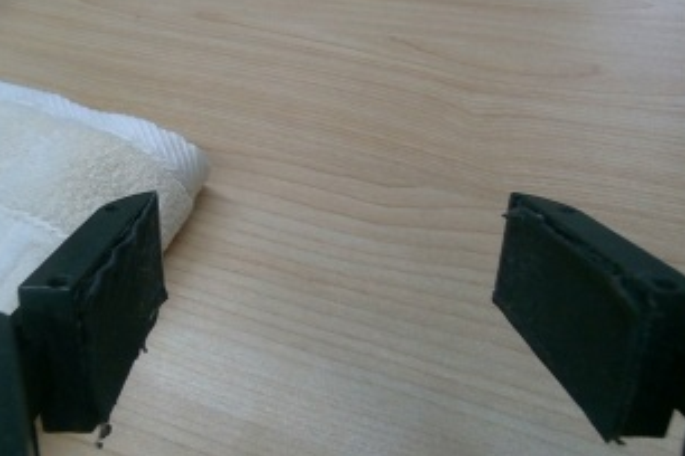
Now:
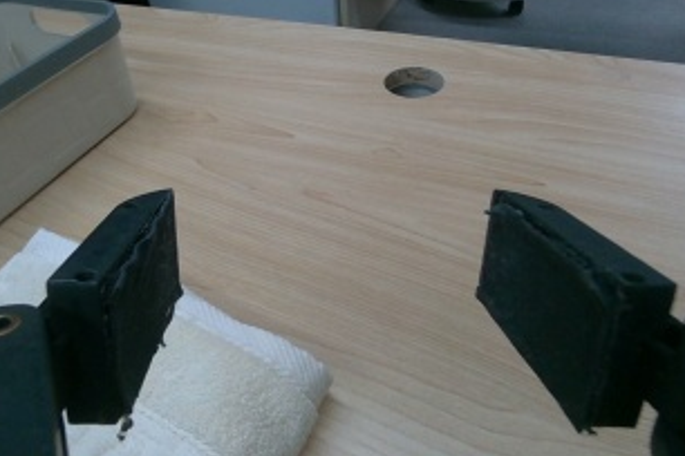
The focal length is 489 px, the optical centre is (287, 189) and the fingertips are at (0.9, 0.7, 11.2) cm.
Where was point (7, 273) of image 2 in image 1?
out of view
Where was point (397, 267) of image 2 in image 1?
[295, 72]
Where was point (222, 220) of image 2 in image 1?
[102, 47]
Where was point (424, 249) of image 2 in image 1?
[325, 53]
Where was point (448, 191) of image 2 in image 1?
[354, 1]
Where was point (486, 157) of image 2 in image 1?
out of view
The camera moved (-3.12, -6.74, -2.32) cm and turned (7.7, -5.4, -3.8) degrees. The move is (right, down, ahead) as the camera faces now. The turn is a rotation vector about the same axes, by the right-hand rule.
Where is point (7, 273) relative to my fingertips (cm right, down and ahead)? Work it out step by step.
Same point in image 1: out of view, so can't triangulate
Depth by eye ≈ 24.9 cm
Right of the camera ≈ -14.4 cm
Down from the camera ≈ 4.4 cm
From the fingertips = (right, down, depth) - fingertips = (-14.4, 4.4, 24.9) - (0.9, 0.7, 11.2) = (-15.3, 3.7, 13.7) cm
Is that point where the fingertips would close? no
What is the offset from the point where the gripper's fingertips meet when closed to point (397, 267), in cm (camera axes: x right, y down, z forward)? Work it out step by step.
Same point in image 1: (295, 72)
Lens distortion: small
Corrected for the turn = (295, 72) rotated by (-7.7, 5.4, 3.8) degrees = (346, 141)
Parallax in y = 141 - 267 = -126 px
Pixels from centre = 141 - 189 = -48 px
Depth = (focal length · move down - pixels from centre · move ahead) / parallax = (489 · (-6.74) - (-48) · (-2.32)) / (-126) = (-3295.86 - 111.36) / (-126) = -3407.22 / (-126) = 27.0 cm
Right of the camera = (x - centre x) · depth / focal length = (397 - 287) · 27.0 / 489 = 6.1 cm
Down from the camera = (y - centre y) · depth / focal length = (267 - 189) · 27.0 / 489 = 4.3 cm
From the fingertips = (right, down, depth) - fingertips = (6.1, 4.3, 27.0) - (0.9, 0.7, 11.2) = (5.2, 3.6, 15.8) cm
Is that point where the fingertips would close? no
